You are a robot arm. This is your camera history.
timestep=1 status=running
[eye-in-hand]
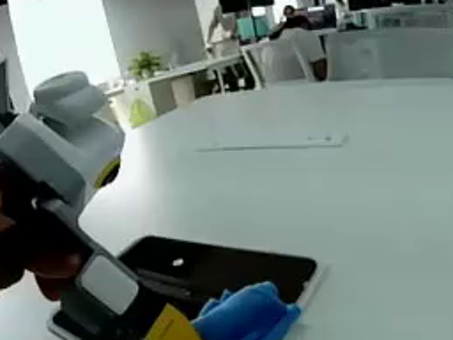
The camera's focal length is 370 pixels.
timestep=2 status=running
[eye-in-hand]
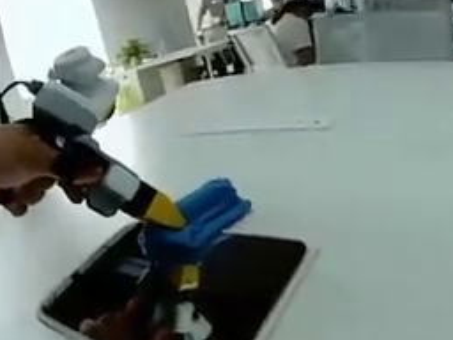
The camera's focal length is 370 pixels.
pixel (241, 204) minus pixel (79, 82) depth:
0.067 metres
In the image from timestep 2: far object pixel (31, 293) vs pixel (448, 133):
pixel (448, 133)
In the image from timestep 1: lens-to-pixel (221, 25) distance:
4.320 metres
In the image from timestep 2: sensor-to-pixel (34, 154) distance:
0.286 metres
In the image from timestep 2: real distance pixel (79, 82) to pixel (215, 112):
0.495 metres
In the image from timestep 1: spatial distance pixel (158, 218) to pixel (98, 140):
0.255 metres
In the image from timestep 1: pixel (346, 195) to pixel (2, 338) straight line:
0.396 metres
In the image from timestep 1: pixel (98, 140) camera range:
0.208 metres
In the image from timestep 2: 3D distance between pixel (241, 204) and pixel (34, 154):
0.204 metres
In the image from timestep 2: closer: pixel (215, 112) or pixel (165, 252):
pixel (165, 252)
